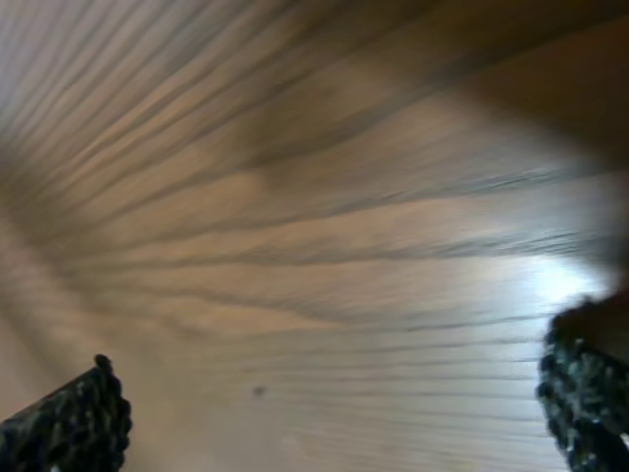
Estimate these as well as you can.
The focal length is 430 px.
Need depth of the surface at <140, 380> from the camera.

24.5 centimeters

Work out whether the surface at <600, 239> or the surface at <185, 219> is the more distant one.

the surface at <185, 219>

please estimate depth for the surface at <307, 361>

14.7 centimeters

